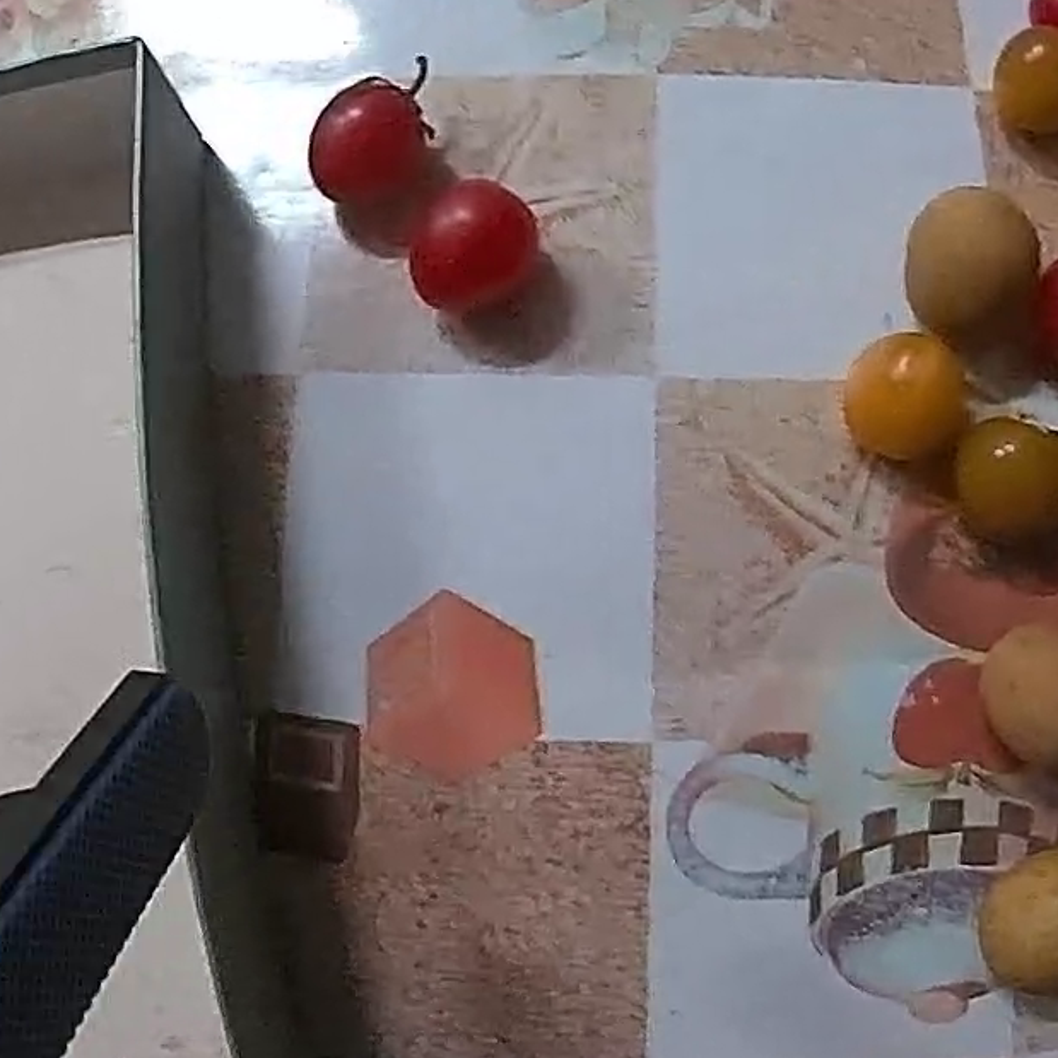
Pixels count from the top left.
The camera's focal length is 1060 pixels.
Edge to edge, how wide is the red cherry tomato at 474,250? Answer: around 2.4cm
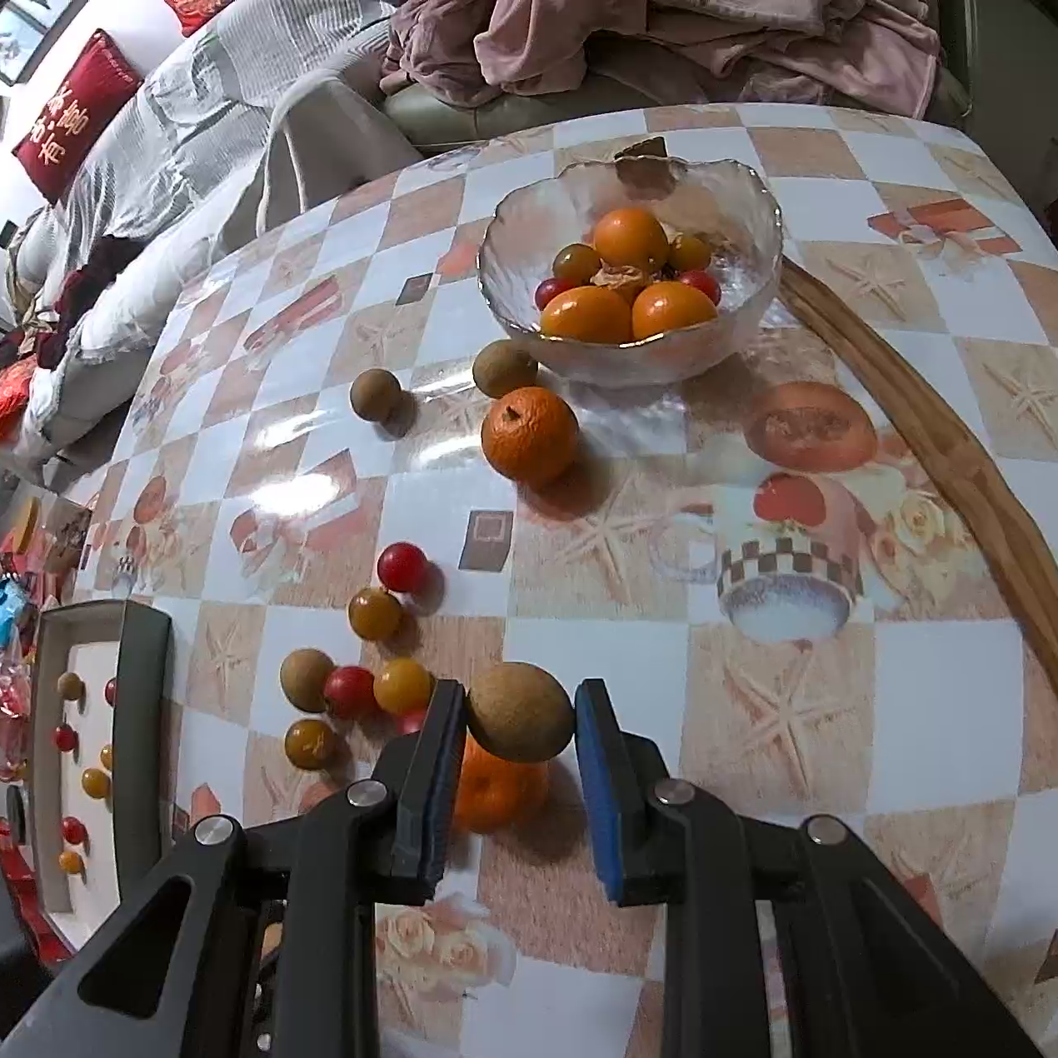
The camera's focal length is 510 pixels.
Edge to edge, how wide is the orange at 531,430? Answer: around 3.5cm
